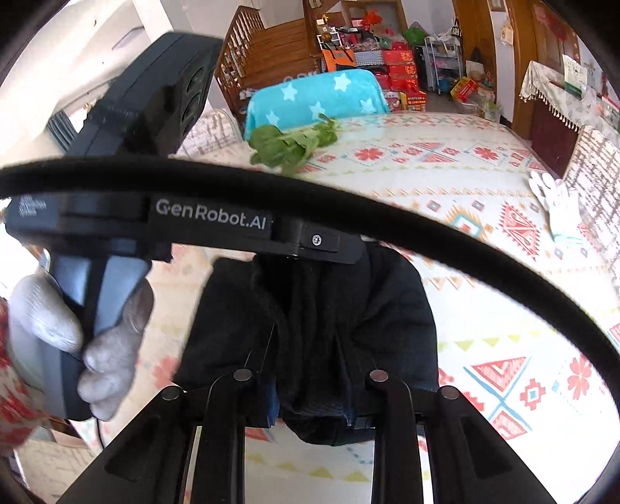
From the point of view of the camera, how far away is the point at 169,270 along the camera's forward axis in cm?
36.7

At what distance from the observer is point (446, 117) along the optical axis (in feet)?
1.49

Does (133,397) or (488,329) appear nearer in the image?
(488,329)

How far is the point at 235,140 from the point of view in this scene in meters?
0.74

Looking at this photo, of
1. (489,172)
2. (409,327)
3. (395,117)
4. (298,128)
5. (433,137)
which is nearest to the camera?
(409,327)

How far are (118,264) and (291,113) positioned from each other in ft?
2.48

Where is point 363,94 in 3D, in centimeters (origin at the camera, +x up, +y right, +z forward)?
(50.4, 16.6, 54.6)

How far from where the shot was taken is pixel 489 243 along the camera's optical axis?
231 mm

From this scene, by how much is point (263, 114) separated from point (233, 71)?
319.3 cm

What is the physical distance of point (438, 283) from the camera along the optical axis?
8.91 inches

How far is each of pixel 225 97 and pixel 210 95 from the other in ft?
1.31

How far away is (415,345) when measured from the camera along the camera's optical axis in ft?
0.44

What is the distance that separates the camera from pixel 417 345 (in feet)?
0.44

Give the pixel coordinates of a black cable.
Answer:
(423, 233)

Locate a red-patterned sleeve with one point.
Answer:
(12, 388)

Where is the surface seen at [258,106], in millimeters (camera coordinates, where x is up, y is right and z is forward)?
(545, -162, 662)

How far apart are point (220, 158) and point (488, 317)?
0.71 m

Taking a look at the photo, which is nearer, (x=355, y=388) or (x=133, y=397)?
(x=355, y=388)

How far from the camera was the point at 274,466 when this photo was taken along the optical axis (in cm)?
16.1
